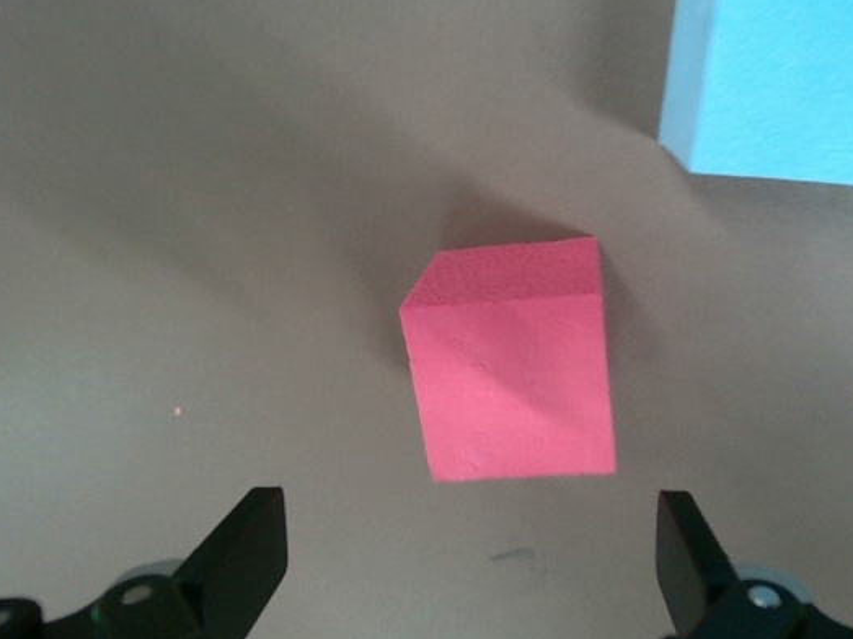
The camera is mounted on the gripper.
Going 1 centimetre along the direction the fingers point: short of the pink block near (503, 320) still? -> Yes
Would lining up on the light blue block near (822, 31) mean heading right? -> Yes
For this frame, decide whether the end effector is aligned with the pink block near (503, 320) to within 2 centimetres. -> No
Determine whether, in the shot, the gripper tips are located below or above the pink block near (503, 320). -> Below
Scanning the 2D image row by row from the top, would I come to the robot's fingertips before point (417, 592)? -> Yes
